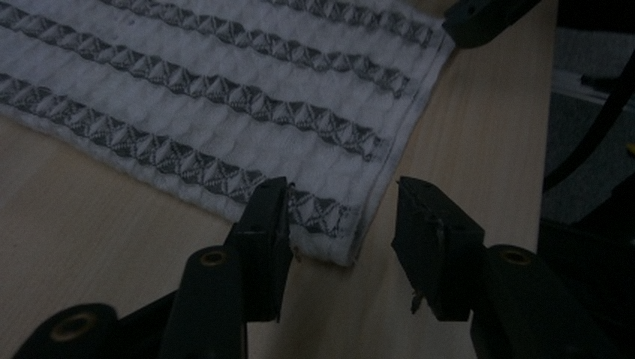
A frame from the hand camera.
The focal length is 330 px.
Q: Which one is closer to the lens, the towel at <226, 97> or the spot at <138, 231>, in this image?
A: The spot at <138, 231>
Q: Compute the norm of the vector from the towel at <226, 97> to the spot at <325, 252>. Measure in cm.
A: 7.8 centimeters
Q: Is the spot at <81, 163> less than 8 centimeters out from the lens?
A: No
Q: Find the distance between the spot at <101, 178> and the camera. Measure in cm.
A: 12.4 centimeters
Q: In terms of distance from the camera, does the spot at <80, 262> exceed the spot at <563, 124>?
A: No
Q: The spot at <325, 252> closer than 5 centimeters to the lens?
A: No
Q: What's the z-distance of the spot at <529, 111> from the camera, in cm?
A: 13.7 centimeters
